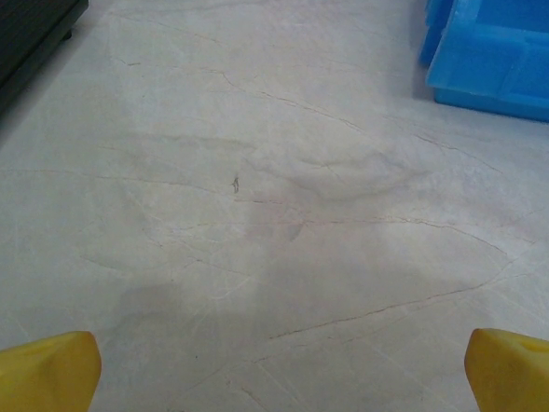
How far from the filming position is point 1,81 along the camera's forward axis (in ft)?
0.67

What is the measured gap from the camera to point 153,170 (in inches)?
7.83

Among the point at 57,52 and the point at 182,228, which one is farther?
the point at 57,52

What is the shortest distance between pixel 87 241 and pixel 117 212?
20mm

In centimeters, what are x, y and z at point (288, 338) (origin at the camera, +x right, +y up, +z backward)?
(0.6, -5.3, -14.5)

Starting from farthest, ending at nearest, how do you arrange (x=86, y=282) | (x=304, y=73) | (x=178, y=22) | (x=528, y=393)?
(x=178, y=22) > (x=304, y=73) > (x=86, y=282) > (x=528, y=393)

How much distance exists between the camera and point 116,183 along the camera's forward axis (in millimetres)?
193

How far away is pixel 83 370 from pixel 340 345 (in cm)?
9.3

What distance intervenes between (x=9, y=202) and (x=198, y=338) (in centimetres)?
12.2

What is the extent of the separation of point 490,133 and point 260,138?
0.464 feet

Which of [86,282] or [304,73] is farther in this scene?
[304,73]

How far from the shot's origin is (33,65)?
23.0cm

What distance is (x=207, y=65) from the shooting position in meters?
0.26

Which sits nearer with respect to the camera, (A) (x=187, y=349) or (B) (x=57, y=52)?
(A) (x=187, y=349)

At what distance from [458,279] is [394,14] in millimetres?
250

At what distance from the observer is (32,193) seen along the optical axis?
0.19 m

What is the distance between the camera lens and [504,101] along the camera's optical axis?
218 mm

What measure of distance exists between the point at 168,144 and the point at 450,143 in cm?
16.6

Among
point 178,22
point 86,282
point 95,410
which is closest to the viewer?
point 95,410

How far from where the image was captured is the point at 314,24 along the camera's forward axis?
29.9 centimetres

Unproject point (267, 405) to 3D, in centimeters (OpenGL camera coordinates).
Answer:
(-0.3, -7.2, -13.0)

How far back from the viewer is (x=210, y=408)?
0.424 feet

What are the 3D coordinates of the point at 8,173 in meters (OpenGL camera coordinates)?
(-0.141, 0.017, -0.195)
